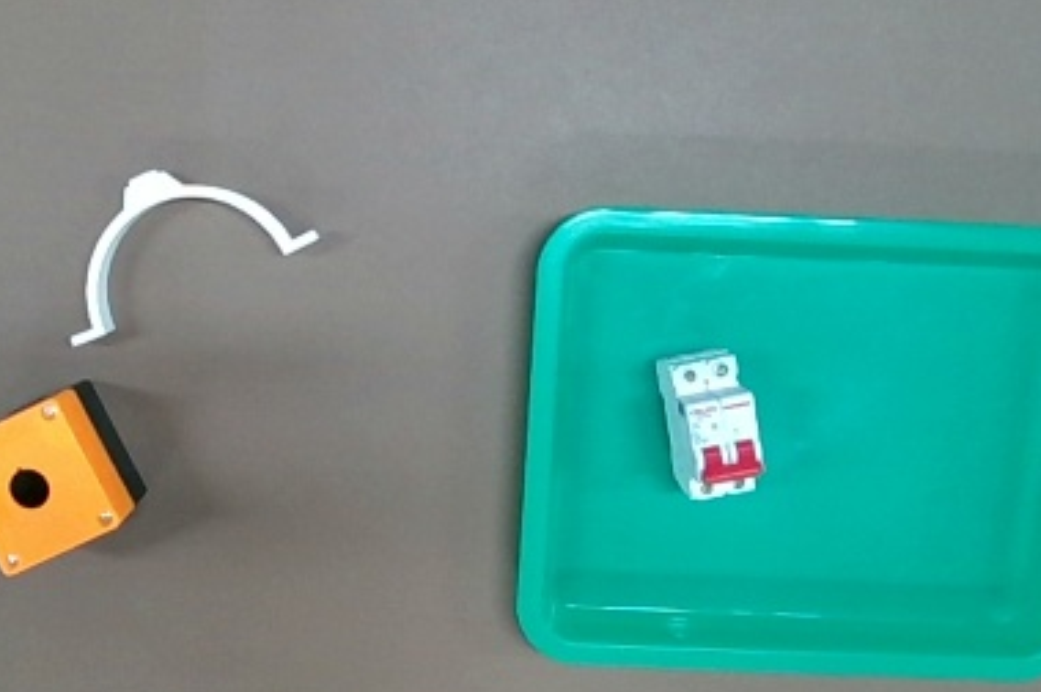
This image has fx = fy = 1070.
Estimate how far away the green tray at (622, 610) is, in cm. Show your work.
True size ≈ 26.2 cm
Opposite edges: (816, 673), (836, 220)
Size in the image = √((836 - 816)² + (673 - 220)²) = 453 px
Distance from the camera = focal length × true size / size in the image = 1070 × 26.2 / 453 = 61.9 cm
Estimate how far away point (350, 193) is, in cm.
60.2
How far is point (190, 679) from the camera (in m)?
0.654
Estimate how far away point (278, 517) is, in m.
0.635
